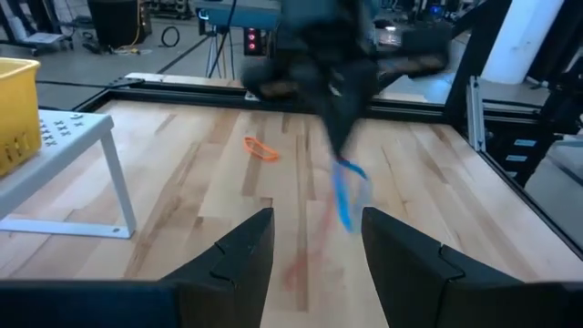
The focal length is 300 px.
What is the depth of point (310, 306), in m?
0.268
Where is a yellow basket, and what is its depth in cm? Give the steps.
Location: (21, 142)
Opposite edges: (20, 60), (20, 163)
Span in pixels = 163 − 60 = 103 px
True span ≈ 6.3 cm
Distance = focal length × true span ÷ span in pixels = 300 × 6.3 ÷ 103 = 18.3 cm
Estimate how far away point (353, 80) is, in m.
0.246
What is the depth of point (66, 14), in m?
3.831
